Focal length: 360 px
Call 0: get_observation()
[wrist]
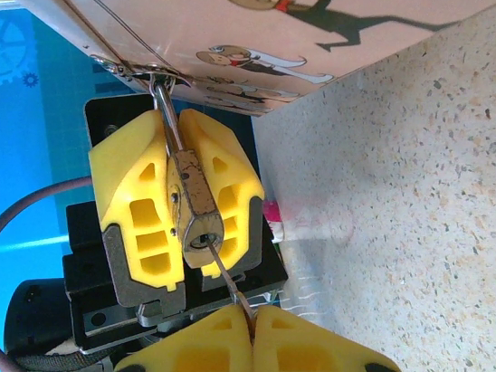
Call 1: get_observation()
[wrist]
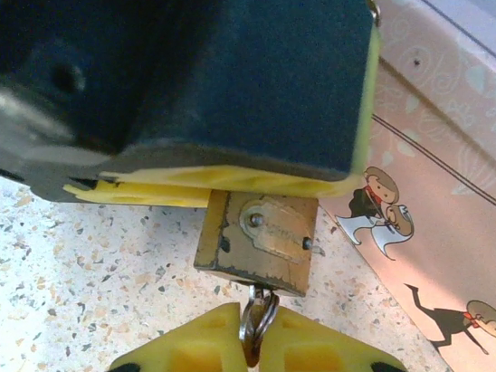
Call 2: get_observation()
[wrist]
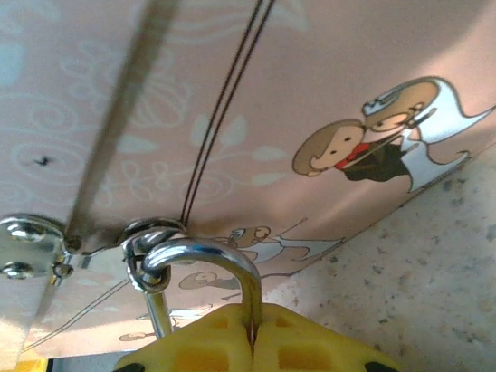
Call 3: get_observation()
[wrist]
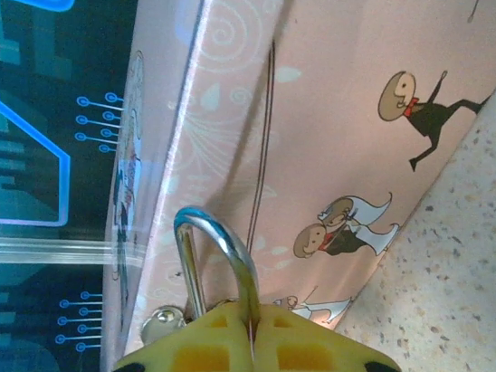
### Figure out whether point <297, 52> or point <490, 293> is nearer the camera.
point <297, 52>

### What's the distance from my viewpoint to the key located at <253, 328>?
77 mm

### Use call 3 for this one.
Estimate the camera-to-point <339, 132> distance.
89 mm

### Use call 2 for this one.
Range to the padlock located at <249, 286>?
79 mm

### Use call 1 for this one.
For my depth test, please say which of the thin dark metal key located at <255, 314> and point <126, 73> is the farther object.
the thin dark metal key located at <255, 314>

